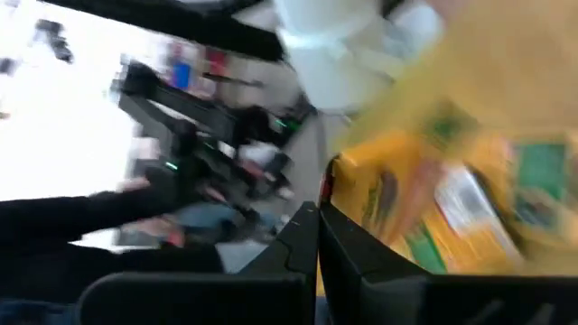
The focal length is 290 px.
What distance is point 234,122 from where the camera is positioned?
1.909 ft

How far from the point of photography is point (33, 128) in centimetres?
337.5

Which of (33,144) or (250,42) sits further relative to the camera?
(33,144)

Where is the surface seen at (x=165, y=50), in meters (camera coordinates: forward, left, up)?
(3.882, 1.642, 1.511)

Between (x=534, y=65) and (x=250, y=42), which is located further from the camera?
(x=250, y=42)

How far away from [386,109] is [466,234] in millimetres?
145

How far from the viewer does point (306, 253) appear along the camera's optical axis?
0.217 ft

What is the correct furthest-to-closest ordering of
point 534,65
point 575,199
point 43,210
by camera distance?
point 43,210
point 534,65
point 575,199

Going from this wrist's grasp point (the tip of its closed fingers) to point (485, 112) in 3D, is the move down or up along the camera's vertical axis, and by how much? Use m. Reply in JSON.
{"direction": "up", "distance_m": 0.061}

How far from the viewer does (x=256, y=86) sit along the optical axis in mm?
4094

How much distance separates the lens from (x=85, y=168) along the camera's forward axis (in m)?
3.56

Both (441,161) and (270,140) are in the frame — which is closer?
(441,161)

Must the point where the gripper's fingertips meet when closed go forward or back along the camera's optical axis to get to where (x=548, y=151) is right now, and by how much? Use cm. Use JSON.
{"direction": "forward", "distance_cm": 8.7}

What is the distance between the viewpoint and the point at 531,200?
0.661ft

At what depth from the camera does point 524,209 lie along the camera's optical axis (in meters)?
0.20

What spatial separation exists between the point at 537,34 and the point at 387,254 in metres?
0.24

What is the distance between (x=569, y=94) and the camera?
19.3cm

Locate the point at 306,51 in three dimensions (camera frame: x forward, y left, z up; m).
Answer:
(0.289, -0.018, 0.110)

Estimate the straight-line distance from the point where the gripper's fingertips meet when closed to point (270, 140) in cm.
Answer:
55.2

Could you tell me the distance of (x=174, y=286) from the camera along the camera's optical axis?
3.4cm

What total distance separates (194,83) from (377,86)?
366.0 centimetres

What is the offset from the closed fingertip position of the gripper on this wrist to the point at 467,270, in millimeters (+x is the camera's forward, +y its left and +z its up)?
(118, -130, -66)

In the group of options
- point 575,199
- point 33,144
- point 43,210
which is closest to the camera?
point 575,199

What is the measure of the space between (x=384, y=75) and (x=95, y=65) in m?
4.38

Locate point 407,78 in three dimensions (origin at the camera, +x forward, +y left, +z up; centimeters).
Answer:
(27.2, -11.1, 8.0)

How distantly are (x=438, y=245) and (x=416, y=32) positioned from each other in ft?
0.75

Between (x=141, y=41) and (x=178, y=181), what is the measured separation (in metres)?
4.15
